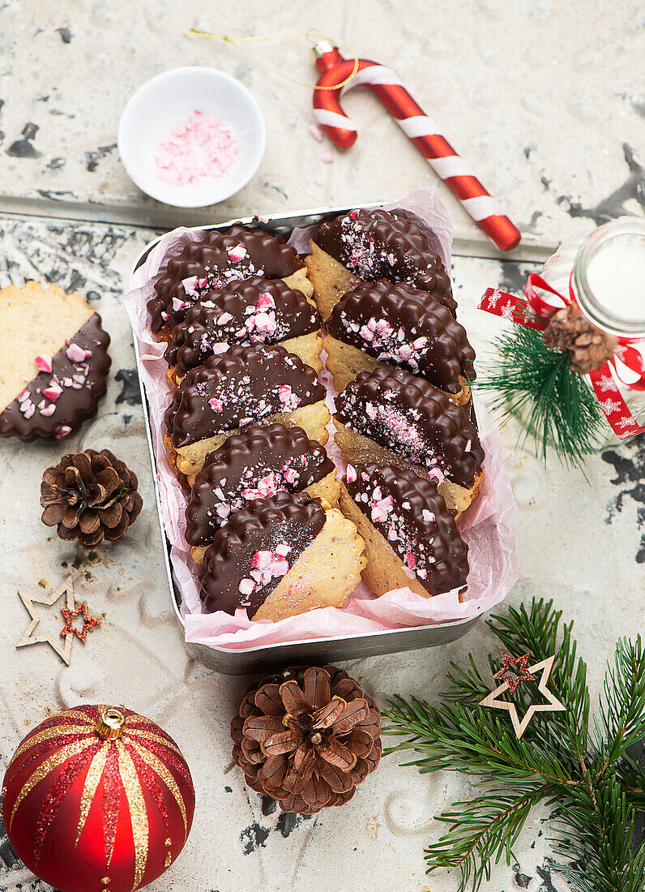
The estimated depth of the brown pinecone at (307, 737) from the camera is 498 mm.
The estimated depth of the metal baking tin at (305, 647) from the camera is 495 mm.
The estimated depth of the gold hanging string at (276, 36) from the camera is 614 mm.
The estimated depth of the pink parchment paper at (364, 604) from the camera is 503 mm.
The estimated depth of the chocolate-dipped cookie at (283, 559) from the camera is 482 mm.
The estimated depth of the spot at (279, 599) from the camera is 489 mm.
